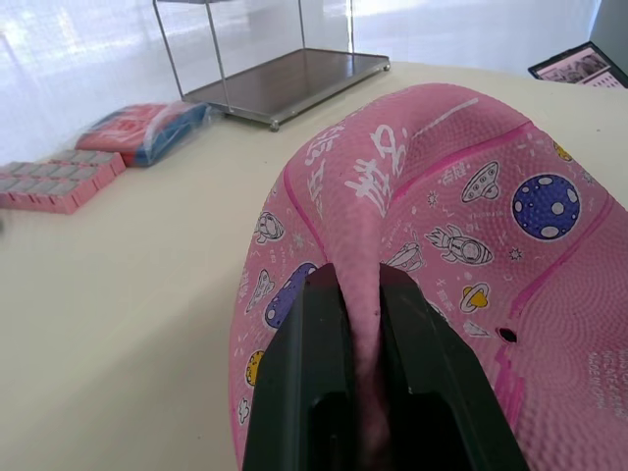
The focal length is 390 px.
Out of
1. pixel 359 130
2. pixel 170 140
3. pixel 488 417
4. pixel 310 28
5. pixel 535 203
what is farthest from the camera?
pixel 310 28

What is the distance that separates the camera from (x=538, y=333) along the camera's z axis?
141 millimetres

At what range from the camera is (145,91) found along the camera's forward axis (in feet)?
1.86

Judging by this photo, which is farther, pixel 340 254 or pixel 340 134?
pixel 340 134

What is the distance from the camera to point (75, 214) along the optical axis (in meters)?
0.37

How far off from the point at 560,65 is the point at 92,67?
3.013ft

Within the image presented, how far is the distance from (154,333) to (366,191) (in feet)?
0.68

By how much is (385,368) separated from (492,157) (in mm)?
97

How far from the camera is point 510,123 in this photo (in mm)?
131

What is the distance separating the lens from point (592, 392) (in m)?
0.11

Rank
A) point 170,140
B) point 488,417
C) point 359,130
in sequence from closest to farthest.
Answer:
1. point 488,417
2. point 359,130
3. point 170,140

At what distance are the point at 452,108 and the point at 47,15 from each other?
0.54m

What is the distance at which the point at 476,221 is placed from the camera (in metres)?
0.14

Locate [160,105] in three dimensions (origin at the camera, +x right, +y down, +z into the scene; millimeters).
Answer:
(-212, -169, 531)

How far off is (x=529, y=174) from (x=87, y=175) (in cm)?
41.0

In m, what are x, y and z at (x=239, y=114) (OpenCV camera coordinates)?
(-0.099, -0.152, 0.512)

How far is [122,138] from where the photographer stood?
1.448 feet

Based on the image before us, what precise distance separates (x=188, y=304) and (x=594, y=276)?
22.1 cm

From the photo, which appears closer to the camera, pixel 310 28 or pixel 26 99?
pixel 26 99

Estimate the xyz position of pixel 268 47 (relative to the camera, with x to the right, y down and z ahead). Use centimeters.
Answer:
(-8.4, -32.4, 69.5)

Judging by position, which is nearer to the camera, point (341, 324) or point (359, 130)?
point (341, 324)

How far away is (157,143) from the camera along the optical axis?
43.7 centimetres

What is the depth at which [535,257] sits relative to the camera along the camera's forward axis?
14.4 cm
